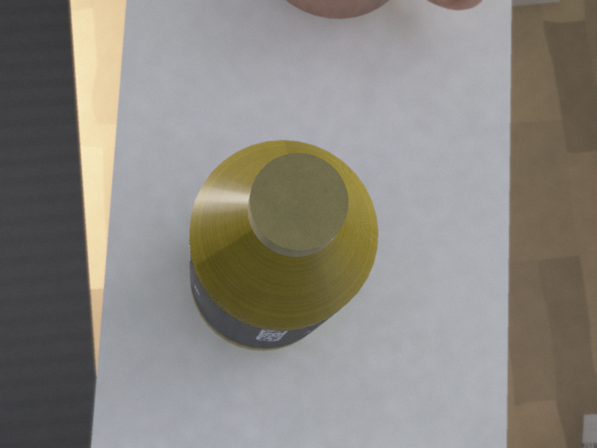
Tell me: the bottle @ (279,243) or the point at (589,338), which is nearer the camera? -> the bottle @ (279,243)
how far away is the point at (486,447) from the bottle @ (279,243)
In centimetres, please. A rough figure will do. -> 22cm
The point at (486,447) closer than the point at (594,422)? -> yes
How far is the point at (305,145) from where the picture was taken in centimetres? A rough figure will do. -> 39cm
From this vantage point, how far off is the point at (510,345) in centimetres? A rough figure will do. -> 120cm
